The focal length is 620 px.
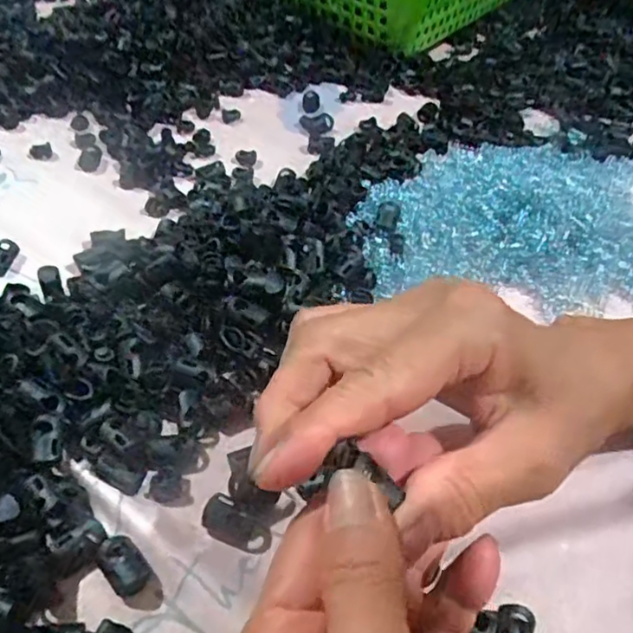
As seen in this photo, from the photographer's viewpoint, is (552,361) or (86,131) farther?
(86,131)

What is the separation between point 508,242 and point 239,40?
1.040 ft

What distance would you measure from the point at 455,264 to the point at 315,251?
9.1 centimetres

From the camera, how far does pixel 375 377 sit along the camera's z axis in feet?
0.620

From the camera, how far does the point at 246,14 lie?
1.803ft

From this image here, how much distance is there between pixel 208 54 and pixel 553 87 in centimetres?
29.4

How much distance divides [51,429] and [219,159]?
0.246 metres

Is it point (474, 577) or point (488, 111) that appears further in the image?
point (488, 111)

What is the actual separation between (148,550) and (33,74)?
15.60 inches

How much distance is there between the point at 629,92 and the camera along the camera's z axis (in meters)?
0.512

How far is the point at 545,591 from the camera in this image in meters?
0.234

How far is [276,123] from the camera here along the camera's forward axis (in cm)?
48.8

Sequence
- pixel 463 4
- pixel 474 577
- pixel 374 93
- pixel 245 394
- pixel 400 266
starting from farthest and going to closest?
pixel 463 4
pixel 374 93
pixel 400 266
pixel 245 394
pixel 474 577

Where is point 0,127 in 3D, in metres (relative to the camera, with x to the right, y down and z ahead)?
(-0.231, -0.138, 0.452)

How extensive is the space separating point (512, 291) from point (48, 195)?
0.299m

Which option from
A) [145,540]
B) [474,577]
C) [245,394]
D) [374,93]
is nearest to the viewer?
[474,577]

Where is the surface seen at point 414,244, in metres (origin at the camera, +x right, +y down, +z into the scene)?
(0.058, -0.043, 0.365)

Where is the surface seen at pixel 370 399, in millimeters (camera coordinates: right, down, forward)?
(16, 25, 187)

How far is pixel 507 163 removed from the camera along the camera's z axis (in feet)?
1.368

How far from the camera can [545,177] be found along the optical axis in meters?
0.407

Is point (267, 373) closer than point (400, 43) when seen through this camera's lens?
Yes

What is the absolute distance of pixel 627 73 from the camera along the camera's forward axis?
52.9 centimetres

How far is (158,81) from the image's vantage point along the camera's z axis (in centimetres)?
49.5
